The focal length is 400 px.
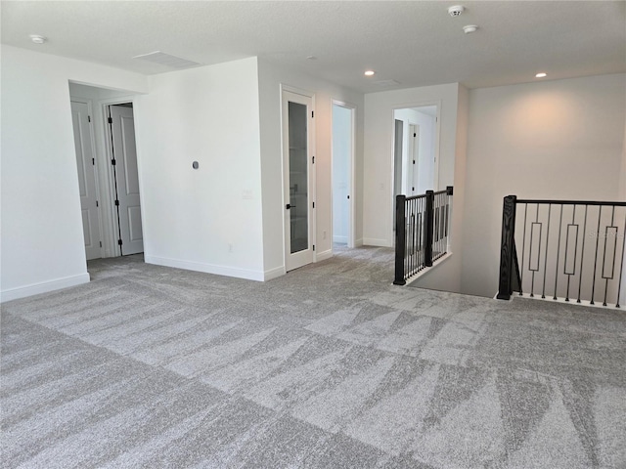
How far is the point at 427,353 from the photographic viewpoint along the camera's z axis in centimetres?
303

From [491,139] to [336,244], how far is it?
3.20 m

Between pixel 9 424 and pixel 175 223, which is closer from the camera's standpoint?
pixel 9 424

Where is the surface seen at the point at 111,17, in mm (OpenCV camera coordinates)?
(-1692, -1823, 3387)

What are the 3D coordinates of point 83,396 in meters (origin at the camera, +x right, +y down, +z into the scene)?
(-1.43, 1.01, 2.52)

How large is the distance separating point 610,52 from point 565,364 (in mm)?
3879

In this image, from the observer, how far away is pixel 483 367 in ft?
9.15

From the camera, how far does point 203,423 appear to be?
222 cm

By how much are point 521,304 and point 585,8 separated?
268cm

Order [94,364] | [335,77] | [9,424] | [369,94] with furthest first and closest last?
[369,94] > [335,77] > [94,364] > [9,424]

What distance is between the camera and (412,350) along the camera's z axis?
10.1 ft

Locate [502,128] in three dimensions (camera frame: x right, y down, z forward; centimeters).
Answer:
(312, -175, 666)

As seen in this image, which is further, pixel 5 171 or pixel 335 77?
pixel 335 77

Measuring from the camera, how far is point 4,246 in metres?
4.32

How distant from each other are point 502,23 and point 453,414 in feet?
10.9

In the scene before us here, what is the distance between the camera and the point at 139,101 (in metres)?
5.79

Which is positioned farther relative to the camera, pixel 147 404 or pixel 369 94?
pixel 369 94

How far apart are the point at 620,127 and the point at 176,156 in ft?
20.9

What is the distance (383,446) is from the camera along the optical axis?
2.02 m

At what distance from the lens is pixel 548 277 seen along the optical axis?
22.0 ft

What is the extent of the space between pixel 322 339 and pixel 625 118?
5654mm

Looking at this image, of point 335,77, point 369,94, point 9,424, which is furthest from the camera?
point 369,94

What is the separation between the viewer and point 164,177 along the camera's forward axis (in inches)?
227
